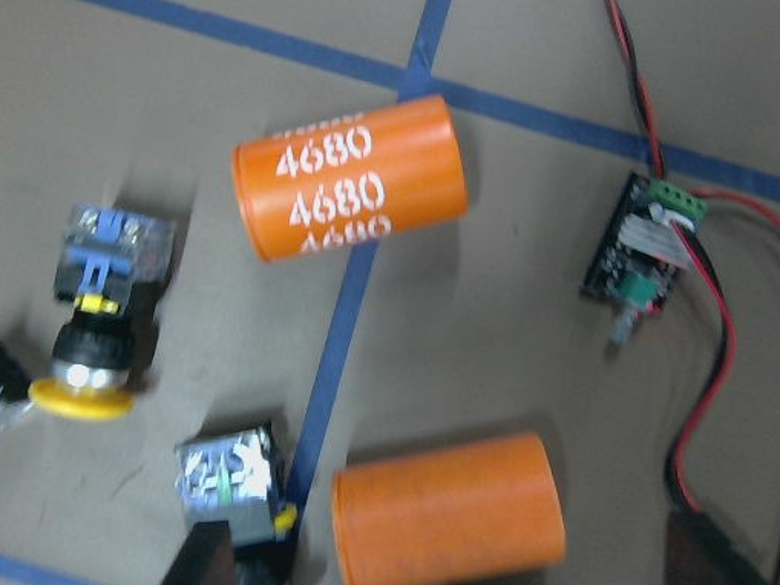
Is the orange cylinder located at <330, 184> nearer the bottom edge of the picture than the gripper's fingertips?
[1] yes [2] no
[2]
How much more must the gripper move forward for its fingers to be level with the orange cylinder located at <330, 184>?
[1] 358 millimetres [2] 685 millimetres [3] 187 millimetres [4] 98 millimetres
[4]
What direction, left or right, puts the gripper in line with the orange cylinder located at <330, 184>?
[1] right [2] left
[2]
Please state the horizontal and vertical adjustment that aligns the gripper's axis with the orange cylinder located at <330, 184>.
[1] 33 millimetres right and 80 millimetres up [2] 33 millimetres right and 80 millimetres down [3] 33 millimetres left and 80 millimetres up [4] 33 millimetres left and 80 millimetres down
[3]
